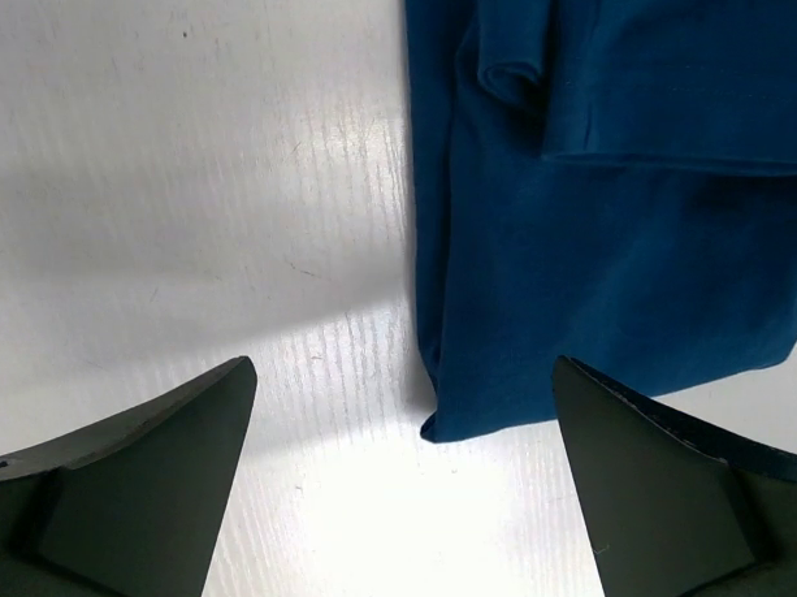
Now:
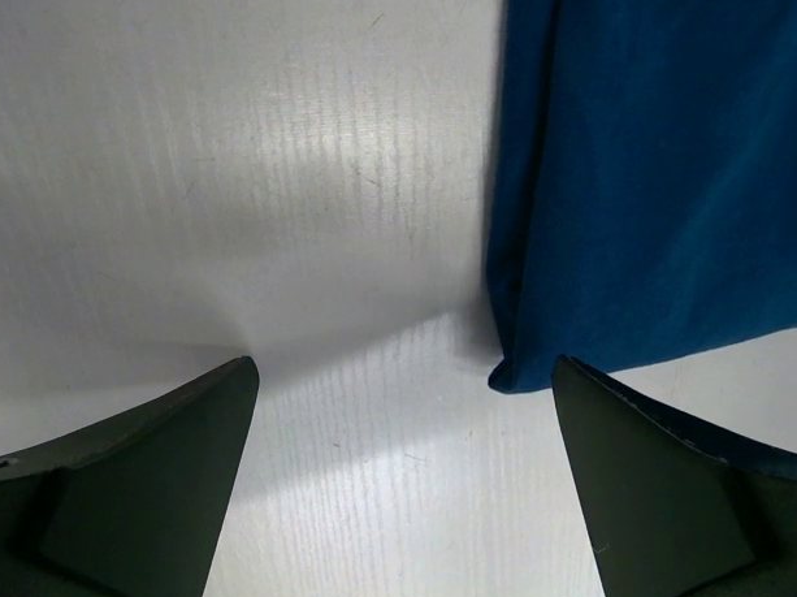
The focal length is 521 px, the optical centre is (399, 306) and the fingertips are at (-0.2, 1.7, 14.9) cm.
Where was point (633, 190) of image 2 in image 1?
[531, 272]
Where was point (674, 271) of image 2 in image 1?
[580, 343]
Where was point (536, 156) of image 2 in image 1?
[444, 247]
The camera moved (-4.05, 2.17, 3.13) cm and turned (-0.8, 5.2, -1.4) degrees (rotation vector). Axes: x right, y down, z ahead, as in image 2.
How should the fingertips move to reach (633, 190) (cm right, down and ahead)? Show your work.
In image 1: (531, 272)
Lens distortion: small
Corrected for the turn = (531, 272) rotated by (0.8, -5.2, 1.4) degrees = (483, 268)
Shift in x = 483 - 633 = -150 px
Pixels from centre = 483 - 399 = 84 px
Depth = (focal length × move right - pixels from centre × move ahead) / shift = (521 × (-4.05) - 84 × 3.13) / (-150) = (-2110.05 - 262.92) / (-150) = -2372.97 / (-150) = 15.8 cm
Right of the camera = (x - centre x) × depth / focal length = (633 - 399) × 15.8 / 521 = 7.1 cm
Down from the camera = (y - centre y) × depth / focal length = (190 - 306) × 15.8 / 521 = -3.5 cm
From the fingertips = (right, down, depth) - fingertips = (7.1, -3.5, 15.8) - (-0.2, 1.7, 14.9) = (7.3, -5.2, 0.9) cm
Between the fingers? no
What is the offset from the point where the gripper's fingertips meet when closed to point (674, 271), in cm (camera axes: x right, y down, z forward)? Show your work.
In image 1: (580, 343)
Lens distortion: small
Corrected for the turn = (580, 343) rotated by (0.8, -5.2, 1.4) degrees = (528, 339)
Shift in x = 528 - 674 = -146 px
Pixels from centre = 528 - 399 = 129 px
Depth = (focal length × move right - pixels from centre × move ahead) / shift = (521 × (-4.05) - 129 × 3.13) / (-146) = (-2110.05 - 403.77) / (-146) = -2513.82 / (-146) = 17.2 cm
Right of the camera = (x - centre x) × depth / focal length = (674 - 399) × 17.2 / 521 = 9.1 cm
Down from the camera = (y - centre y) × depth / focal length = (271 - 306) × 17.2 / 521 = -1.2 cm
From the fingertips = (right, down, depth) - fingertips = (9.1, -1.2, 17.2) - (-0.2, 1.7, 14.9) = (9.3, -2.9, 2.3) cm
Between the fingers? no
